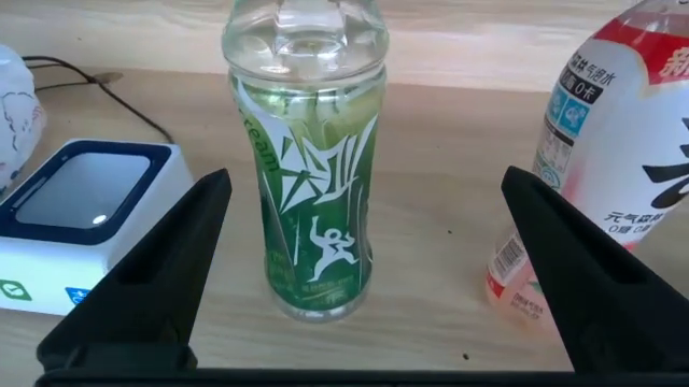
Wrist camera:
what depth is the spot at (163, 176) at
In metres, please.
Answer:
0.214 m
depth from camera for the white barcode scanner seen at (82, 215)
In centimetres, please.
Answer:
18.8 cm
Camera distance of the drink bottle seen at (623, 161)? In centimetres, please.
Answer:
13.7 cm
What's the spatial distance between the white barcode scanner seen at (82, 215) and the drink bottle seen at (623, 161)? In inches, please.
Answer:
10.1 in
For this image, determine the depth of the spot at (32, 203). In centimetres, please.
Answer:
19.4 cm
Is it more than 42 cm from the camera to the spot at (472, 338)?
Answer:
no
